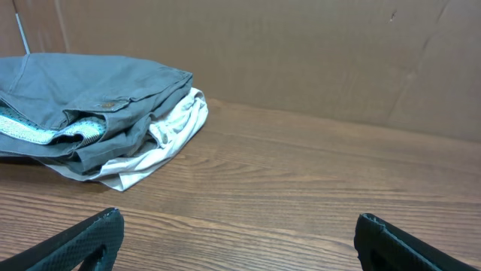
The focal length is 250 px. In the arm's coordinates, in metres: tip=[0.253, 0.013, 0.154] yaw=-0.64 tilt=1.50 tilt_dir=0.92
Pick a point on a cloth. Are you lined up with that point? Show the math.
Cloth: pixel (173, 129)
Going straight down, the gripper lands: below the image
Gap right in the image ≈ -0.092 m
Gap up in the image ≈ 0.289 m
Image right, in the arm's axes = (cos(yaw), sin(yaw)) = (cos(-0.64), sin(-0.64)) = (0.802, -0.597)
Image up, in the arm's axes = (-sin(yaw), cos(yaw)) = (0.597, 0.802)
Move = gap right * image right + gap up * image up = -0.092 * (0.802, -0.597) + 0.289 * (0.597, 0.802) = (0.099, 0.287) m
Target = tip + move = (0.253, 0.013) + (0.099, 0.287) = (0.352, 0.300) m
Length of the move = sqrt(0.099^2 + 0.287^2) = 0.304 m
Lined up (within 0.02 m)? 0.304 >= 0.02, so no
